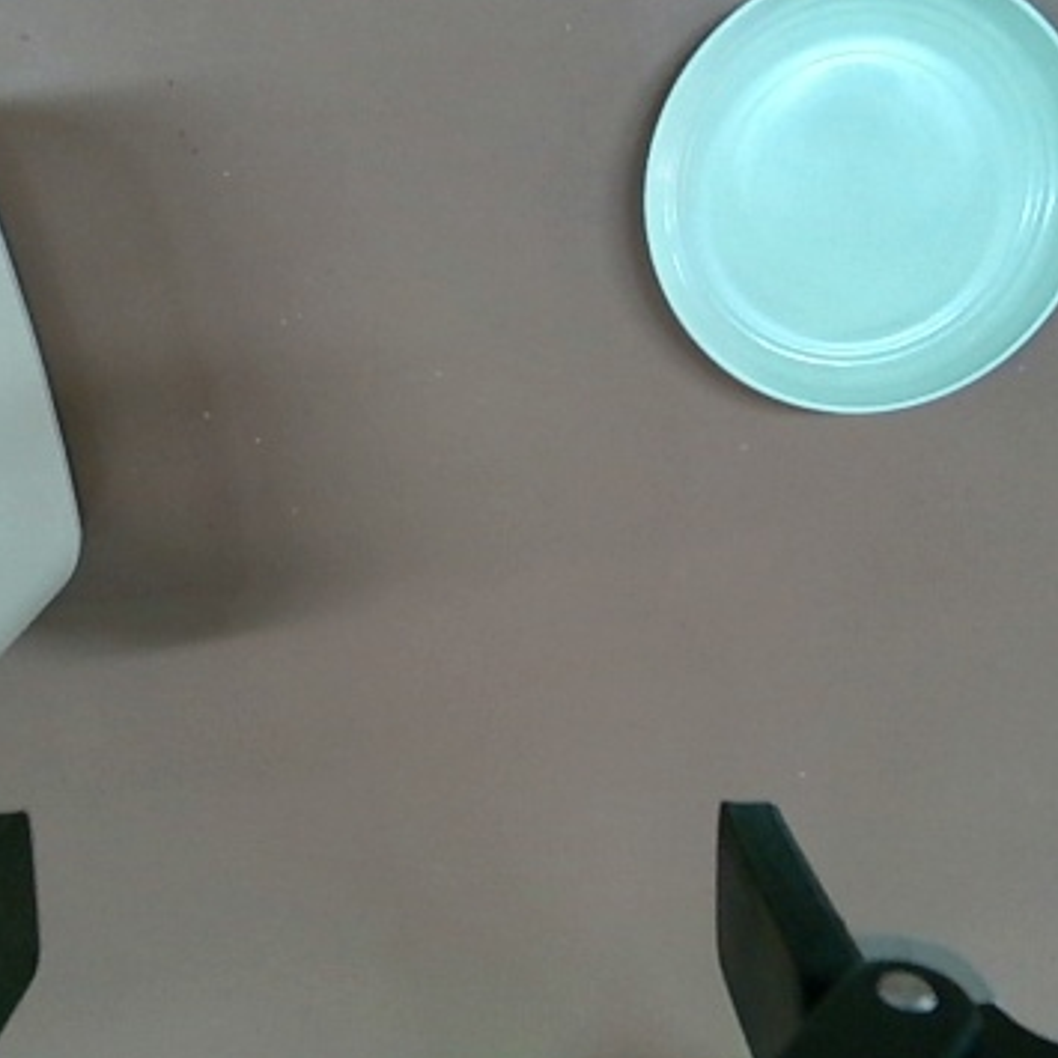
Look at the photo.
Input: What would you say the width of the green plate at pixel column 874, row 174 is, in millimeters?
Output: 199
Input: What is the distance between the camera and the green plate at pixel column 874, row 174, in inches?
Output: 20.4
